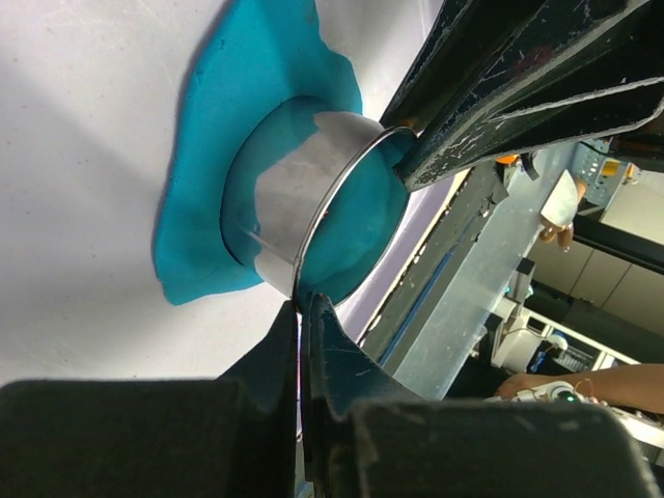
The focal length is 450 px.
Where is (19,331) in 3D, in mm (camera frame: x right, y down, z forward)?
(-77, 20, 104)

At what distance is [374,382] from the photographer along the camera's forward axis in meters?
0.084

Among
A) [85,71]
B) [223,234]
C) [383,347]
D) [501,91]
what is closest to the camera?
[85,71]

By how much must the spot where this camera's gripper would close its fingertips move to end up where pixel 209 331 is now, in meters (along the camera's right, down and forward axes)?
(-0.038, 0.012, 0.020)

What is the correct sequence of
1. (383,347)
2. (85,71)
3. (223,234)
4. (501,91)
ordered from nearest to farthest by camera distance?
1. (85,71)
2. (501,91)
3. (223,234)
4. (383,347)

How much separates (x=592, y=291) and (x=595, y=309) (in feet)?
0.555

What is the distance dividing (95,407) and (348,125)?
119 mm

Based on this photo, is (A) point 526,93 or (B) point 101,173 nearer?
(B) point 101,173

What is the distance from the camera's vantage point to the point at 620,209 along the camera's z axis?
12.673ft

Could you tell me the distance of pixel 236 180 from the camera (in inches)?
5.37

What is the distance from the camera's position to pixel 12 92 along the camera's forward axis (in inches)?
3.26

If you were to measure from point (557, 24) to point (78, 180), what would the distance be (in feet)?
0.390

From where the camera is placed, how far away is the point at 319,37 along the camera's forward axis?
5.74 inches

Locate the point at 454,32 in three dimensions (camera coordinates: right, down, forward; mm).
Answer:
(36, -63, 133)

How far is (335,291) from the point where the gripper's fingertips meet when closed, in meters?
0.017

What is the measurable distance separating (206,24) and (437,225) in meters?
0.275

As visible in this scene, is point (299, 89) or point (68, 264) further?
point (299, 89)

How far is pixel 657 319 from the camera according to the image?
3.878m

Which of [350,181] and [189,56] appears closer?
[189,56]

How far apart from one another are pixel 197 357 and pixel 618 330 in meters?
4.500

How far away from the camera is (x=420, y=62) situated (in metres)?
0.143

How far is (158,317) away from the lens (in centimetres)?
14.3

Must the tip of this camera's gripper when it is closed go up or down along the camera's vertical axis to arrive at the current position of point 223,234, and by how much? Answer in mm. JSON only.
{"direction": "up", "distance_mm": 24}

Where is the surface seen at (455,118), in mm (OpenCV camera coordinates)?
(37, -39, 135)

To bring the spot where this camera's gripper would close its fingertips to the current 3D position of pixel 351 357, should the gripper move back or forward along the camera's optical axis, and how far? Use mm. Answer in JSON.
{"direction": "back", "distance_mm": 52}

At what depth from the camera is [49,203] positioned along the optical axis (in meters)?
0.097

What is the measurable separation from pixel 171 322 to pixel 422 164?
0.099m
